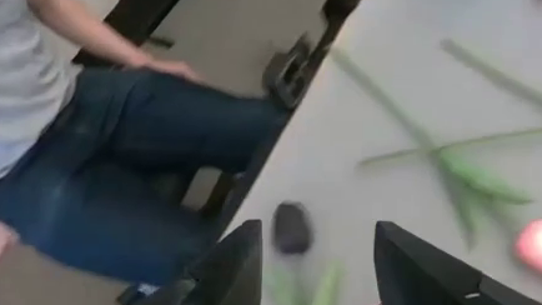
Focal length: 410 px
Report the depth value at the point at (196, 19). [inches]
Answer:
83.9 inches
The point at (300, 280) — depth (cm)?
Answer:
33.6 centimetres
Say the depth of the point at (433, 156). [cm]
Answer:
35.6 centimetres
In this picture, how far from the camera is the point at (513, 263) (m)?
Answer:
0.287 metres
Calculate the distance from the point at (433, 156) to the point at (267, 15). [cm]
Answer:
171.6 centimetres
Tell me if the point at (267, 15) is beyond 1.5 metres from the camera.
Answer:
yes
